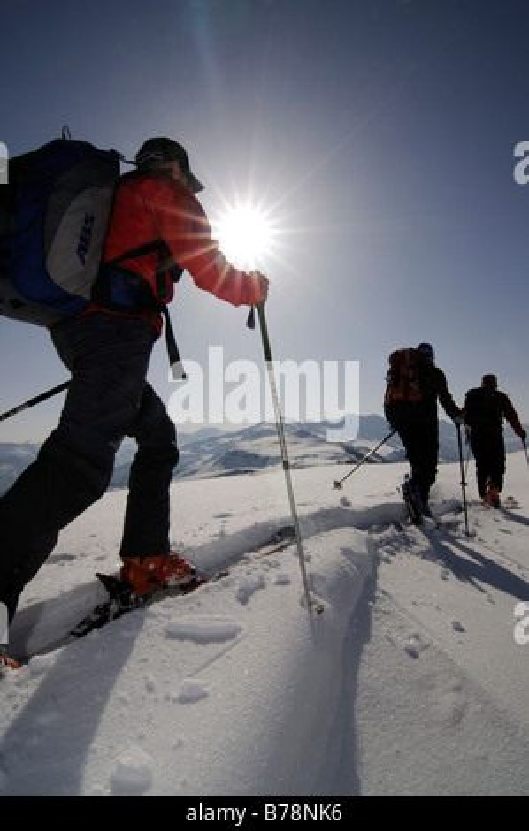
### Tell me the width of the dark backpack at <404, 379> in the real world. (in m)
around 0.31 m

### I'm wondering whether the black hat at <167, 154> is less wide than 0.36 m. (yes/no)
yes

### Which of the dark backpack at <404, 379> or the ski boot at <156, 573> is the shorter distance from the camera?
the ski boot

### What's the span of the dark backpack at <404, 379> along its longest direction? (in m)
around 0.48 m

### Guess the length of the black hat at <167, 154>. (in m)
around 0.30 m

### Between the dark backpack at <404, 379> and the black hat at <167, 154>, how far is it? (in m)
around 2.64 m

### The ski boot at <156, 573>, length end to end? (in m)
around 0.32 m

